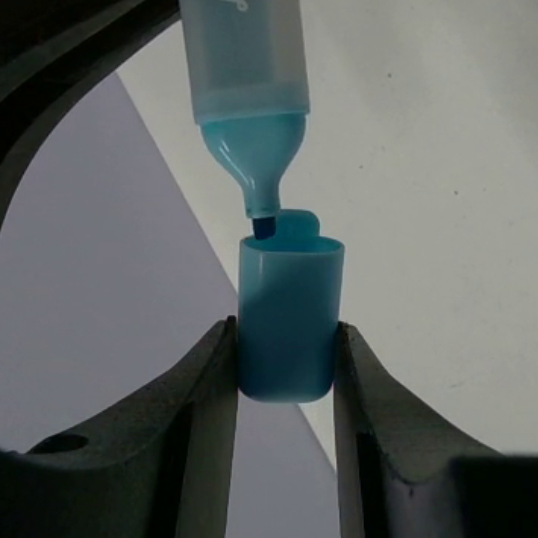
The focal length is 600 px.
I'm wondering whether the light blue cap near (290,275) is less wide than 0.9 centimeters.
No.

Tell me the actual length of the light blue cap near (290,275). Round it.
4 centimeters.

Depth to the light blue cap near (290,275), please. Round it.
13 centimeters.

